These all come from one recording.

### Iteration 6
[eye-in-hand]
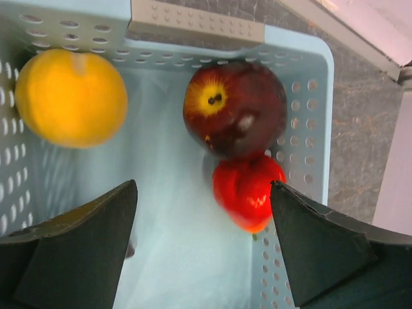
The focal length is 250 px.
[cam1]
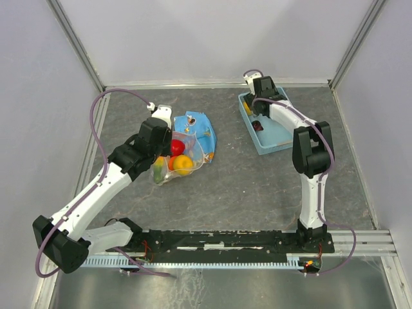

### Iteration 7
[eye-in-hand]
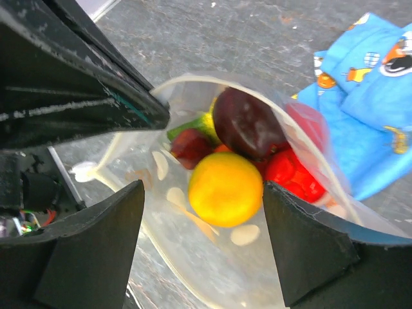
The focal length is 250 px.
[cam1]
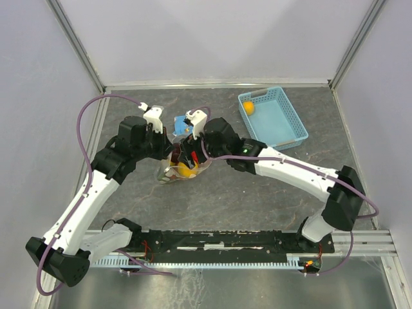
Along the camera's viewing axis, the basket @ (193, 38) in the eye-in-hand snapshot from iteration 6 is 14.5 centimeters out.
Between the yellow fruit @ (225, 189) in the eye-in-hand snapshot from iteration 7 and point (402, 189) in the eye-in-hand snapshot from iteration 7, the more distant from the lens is point (402, 189) in the eye-in-hand snapshot from iteration 7.
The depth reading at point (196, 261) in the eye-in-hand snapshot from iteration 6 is 24.3 centimeters.
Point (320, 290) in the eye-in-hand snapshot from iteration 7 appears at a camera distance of 7.7 centimeters.
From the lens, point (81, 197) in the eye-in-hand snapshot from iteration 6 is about 19.0 centimeters away.
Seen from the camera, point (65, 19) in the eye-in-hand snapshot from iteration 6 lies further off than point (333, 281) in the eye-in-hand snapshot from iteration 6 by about 3.9 centimeters.
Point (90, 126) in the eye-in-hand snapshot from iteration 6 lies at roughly 14.0 centimeters from the camera.
